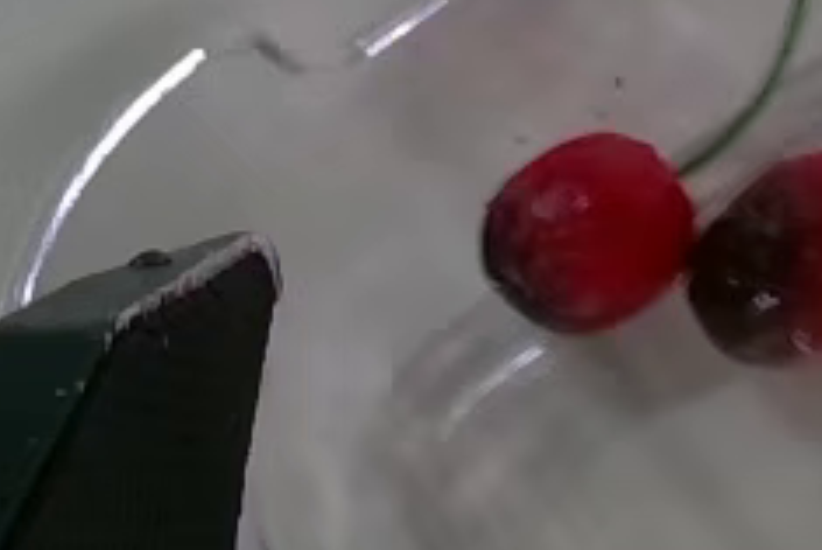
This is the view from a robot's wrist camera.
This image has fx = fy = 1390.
Q: Is the breadth of the cherry at x=589, y=232 smaller than 58 millimeters?
A: yes
Q: I'd like the distance from the camera to the cherry at x=589, y=232. Answer in millimeters. Roughly is fine.
A: 189 millimeters
